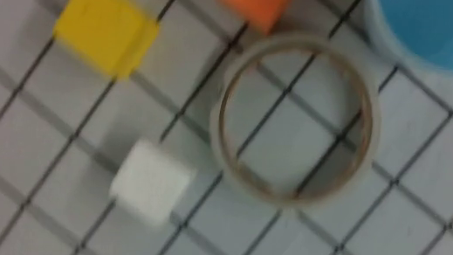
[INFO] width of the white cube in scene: 1.4in
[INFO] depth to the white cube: 11.3in
